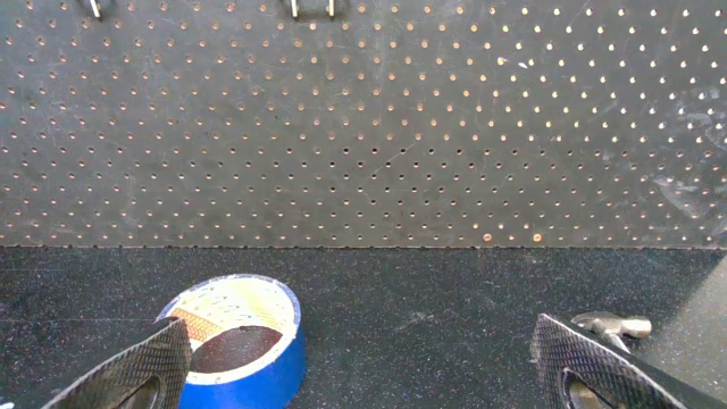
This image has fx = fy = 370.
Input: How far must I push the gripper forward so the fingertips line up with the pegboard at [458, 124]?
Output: Roughly 25.1 cm ahead of the tips.
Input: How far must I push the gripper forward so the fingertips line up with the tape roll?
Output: Roughly 13.7 cm ahead of the tips.
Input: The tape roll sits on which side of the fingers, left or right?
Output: Pretty sure it's left.
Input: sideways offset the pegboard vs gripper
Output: For the pegboard: 8.0 cm to the right.
